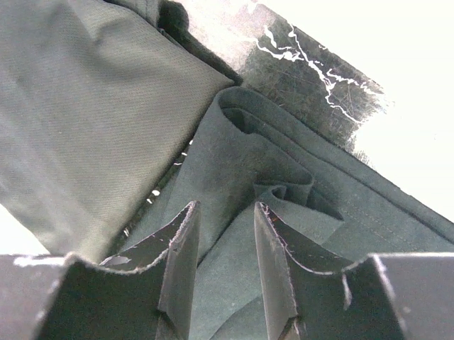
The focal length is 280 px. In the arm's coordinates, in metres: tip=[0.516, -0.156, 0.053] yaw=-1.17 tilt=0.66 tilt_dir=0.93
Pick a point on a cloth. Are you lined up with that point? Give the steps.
Cloth: pixel (252, 154)
Going straight down, the gripper lands at: (241, 193)
Error right in the picture ≈ 0.006 m
Error up in the picture ≈ 0.026 m
Picture right, in the arm's axes = (cos(yaw), sin(yaw)) = (cos(-1.17), sin(-1.17)) = (0.390, -0.921)
Picture up, in the arm's axes = (-sin(yaw), cos(yaw)) = (0.921, 0.390)
Move = error right × picture right + error up × picture up = 0.006 × (0.390, -0.921) + 0.026 × (0.921, 0.390) = (0.026, 0.005) m
Goal = tip + move = (0.516, -0.156) + (0.026, 0.005) = (0.542, -0.151) m
Distance to move = √(0.026² + 0.005²) = 0.026 m
Lined up (within 0.02 m)? 0.026 ≥ 0.02, so no
